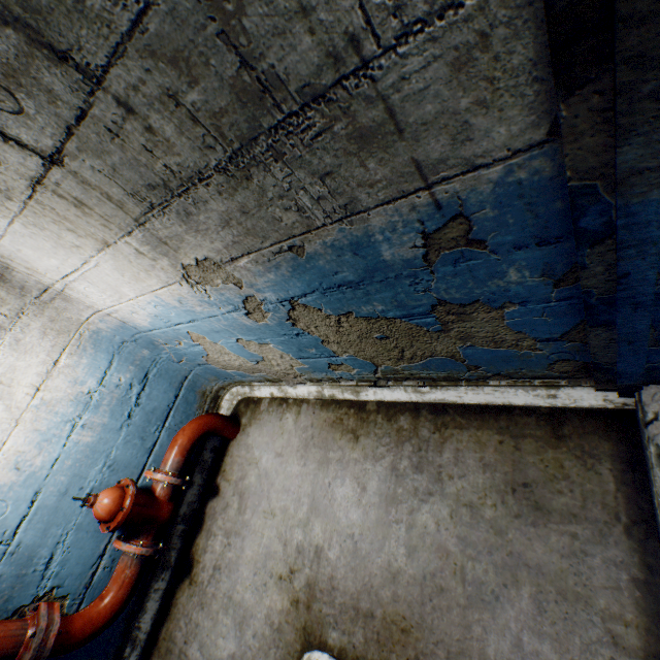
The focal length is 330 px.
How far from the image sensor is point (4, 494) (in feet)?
7.25

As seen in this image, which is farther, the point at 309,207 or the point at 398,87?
the point at 309,207

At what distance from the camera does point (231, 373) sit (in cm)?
322

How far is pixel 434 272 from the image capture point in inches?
49.1

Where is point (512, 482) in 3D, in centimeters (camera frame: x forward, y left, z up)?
(182, -100, -84)

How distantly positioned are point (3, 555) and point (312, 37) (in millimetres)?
3335

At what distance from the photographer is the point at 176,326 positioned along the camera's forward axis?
2.41 metres

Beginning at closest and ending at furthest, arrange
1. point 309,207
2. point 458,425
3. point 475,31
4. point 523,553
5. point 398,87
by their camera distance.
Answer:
point 475,31 → point 398,87 → point 309,207 → point 523,553 → point 458,425

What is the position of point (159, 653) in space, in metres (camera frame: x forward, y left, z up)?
(2.60, 1.34, -2.55)

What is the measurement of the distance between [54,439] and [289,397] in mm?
1797

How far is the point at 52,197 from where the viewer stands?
137 centimetres

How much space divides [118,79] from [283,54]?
47cm

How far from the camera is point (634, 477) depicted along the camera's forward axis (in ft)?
5.08

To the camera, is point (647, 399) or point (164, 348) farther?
point (164, 348)

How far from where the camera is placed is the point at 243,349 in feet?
8.21

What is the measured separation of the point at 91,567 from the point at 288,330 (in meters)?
2.47

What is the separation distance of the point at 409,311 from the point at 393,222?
21.4 inches

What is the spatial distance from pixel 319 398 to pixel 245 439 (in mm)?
931

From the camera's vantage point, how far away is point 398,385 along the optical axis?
2.35 metres

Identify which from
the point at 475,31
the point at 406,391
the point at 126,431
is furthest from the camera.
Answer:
the point at 126,431

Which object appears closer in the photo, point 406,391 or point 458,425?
point 458,425

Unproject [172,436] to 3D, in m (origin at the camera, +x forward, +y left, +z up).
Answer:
(3.12, 1.49, -1.01)

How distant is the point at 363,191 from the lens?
1.00m
